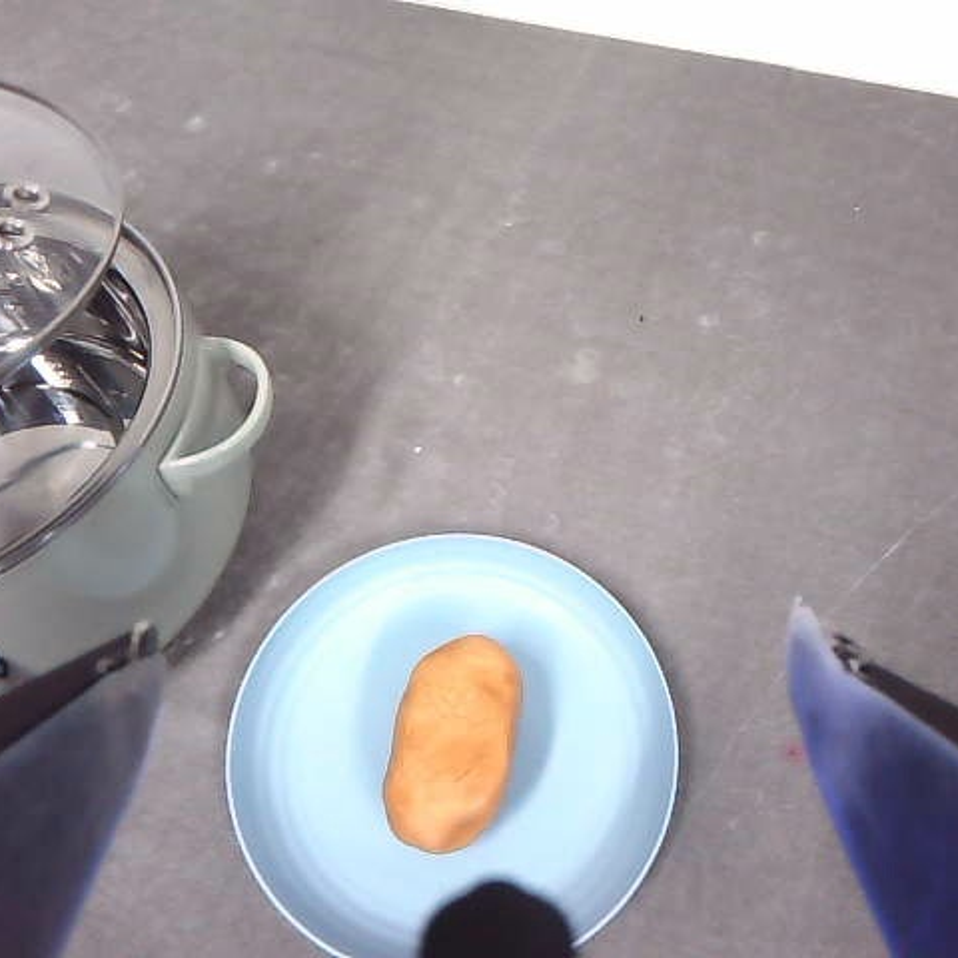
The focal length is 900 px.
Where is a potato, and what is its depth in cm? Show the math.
Position in the image: (460, 707)
Edge pixels: (431, 851), (474, 636)
Size in the image = sqrt((474 - 431)**2 + (851 - 636)**2) = 219 px
Physical size ~ 8.9 cm
Depth = focal length * physical size / size in the image = 900 * 8.9 / 219 = 36.6 cm
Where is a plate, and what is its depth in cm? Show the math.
Position in the image: (575, 833)
Edge pixels: (227, 762), (674, 725)
Size in the image = sqrt((674 - 227)**2 + (762 - 725)**2) = 449 px
Physical size ~ 19.9 cm
Depth = focal length * physical size / size in the image = 900 * 19.9 / 449 = 39.9 cm
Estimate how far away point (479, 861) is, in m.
0.393
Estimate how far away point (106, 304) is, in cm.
44.2
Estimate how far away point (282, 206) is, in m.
0.625
